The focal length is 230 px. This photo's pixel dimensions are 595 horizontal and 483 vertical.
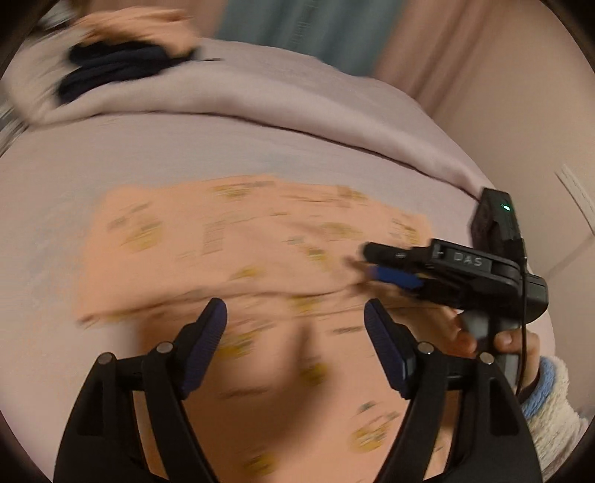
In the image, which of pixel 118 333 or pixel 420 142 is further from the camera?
pixel 420 142

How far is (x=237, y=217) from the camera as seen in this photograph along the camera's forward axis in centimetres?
19.4

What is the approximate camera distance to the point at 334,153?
0.350 meters

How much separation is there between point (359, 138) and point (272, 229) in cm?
28.4

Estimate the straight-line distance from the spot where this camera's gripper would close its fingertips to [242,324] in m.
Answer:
0.044

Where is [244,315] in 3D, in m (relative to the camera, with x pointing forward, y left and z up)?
(0.149, 0.037, -0.048)

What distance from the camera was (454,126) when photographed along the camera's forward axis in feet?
3.412

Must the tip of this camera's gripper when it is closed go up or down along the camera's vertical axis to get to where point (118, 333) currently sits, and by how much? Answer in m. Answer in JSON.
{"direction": "down", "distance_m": 0.025}

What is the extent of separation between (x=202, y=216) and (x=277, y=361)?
0.425 feet

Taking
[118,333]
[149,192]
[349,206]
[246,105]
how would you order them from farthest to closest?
[246,105] → [349,206] → [149,192] → [118,333]

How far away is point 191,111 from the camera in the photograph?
28.8 cm

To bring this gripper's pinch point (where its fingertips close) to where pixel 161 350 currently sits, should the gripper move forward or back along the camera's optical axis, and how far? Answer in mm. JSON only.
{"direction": "back", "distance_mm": 62}

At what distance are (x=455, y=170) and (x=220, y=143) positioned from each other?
0.557m

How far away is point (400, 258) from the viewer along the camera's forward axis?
159mm

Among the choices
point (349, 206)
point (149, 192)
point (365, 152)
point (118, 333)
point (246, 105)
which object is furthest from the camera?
point (365, 152)

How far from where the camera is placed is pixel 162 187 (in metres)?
0.192

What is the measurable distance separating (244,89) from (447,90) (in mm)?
1376

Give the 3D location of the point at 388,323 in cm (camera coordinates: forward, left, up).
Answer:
(8.9, -3.9, -3.3)

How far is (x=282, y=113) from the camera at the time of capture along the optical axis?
1.079 feet

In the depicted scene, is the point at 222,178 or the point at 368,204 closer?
the point at 222,178

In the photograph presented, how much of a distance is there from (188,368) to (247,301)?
3.53 inches

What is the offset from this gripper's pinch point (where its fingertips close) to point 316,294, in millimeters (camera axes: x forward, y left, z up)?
(47, -15, -4)

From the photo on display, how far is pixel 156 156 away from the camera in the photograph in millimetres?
217

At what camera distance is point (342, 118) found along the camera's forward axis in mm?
352

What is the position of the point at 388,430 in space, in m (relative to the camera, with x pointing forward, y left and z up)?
(0.121, -0.069, -0.140)

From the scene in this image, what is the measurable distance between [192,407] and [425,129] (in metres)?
0.826

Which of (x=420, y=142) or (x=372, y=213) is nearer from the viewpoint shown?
(x=372, y=213)
